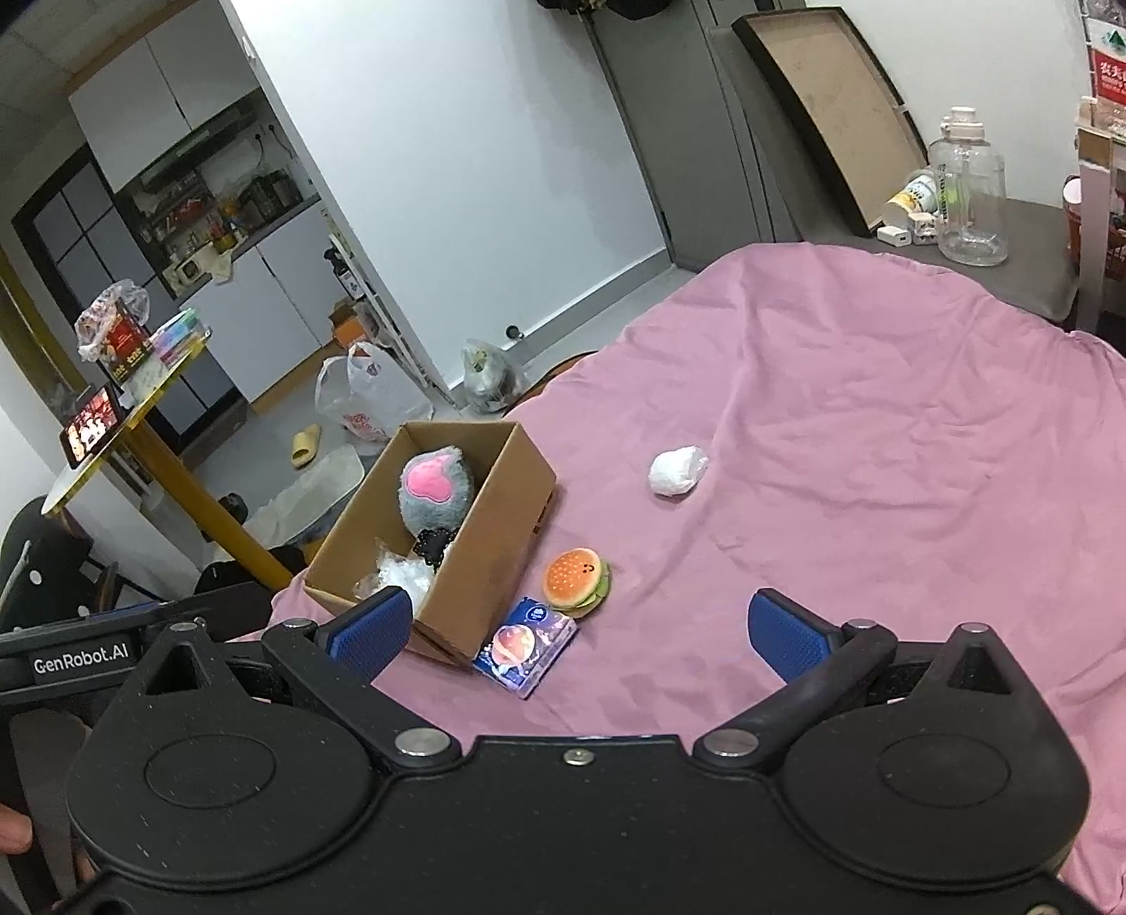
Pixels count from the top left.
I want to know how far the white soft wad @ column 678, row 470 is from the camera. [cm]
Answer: 42.3 cm.
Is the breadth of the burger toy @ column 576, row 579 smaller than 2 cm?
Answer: Nope.
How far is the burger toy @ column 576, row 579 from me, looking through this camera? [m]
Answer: 0.391 m.
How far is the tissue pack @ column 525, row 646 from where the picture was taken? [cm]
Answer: 37.3 cm.
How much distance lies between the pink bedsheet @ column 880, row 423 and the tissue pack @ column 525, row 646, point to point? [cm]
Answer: 34.7 cm.
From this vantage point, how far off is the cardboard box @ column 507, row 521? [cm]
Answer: 42.3 cm.
